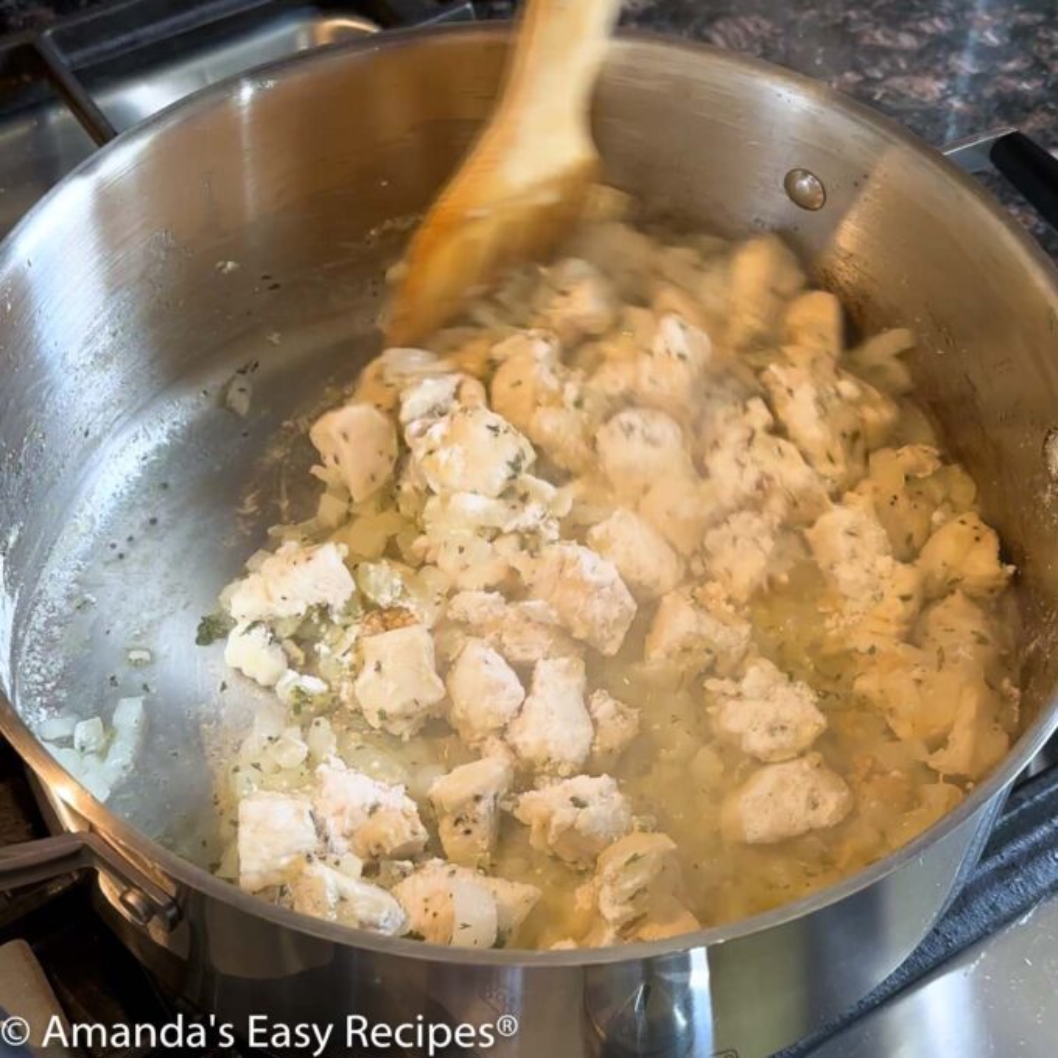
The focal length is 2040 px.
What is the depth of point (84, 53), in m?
0.54
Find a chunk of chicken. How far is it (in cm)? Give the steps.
Pixel: (864, 576)
Endpoints: (840, 504), (884, 643)
Span in pixels = √((884 - 840)² + (643 - 504)²) = 146 px
Real span ≈ 3.6 cm
Distance = focal length · real span / span in pixels = 2040 · 3.6 / 146 = 50.3 cm
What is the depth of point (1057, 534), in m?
0.50
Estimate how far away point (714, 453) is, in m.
0.53
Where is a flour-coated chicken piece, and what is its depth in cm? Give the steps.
Pixel: (786, 802)
Endpoints: (721, 820), (847, 784)
Span in pixels = √((847 - 721)² + (820 - 784)²) = 131 px
Real span ≈ 3.0 cm
Distance = focal length · real span / span in pixels = 2040 · 3.0 / 131 = 46.7 cm
